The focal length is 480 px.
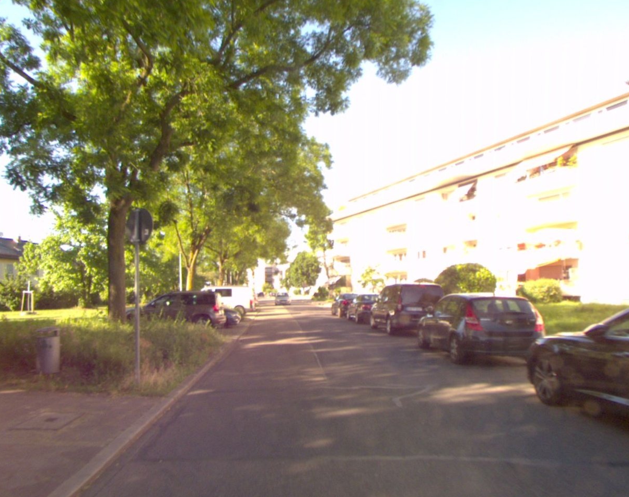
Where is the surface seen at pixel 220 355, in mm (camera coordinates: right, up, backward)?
(-2420, -2732, -11763)

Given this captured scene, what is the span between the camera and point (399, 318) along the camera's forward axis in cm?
1554

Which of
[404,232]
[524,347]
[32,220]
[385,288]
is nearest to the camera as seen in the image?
[524,347]

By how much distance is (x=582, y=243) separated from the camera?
35852 millimetres

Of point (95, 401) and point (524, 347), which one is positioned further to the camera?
point (524, 347)

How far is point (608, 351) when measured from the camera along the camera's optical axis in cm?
512

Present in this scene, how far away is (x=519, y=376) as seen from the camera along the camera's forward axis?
31.8ft

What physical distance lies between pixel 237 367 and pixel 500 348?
5.59 m

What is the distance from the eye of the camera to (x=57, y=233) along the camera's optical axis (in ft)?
135

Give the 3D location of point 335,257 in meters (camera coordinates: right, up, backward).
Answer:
(2.85, -1.53, -69.17)

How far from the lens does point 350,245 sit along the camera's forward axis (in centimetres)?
6938

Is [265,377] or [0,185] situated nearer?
[265,377]

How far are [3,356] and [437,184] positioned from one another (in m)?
44.5

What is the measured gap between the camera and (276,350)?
43.4ft

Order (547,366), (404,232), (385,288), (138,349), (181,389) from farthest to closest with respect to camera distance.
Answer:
(404,232) → (385,288) → (138,349) → (181,389) → (547,366)

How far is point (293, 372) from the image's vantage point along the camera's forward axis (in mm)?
9626

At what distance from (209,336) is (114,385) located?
19.3 ft

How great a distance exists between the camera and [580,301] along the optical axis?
35250mm

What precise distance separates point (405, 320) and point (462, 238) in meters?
33.7

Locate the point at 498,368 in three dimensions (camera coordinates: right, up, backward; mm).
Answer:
(4053, -2690, -10546)

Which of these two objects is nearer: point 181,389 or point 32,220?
point 181,389

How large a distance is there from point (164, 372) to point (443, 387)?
5186mm

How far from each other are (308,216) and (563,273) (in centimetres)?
2287
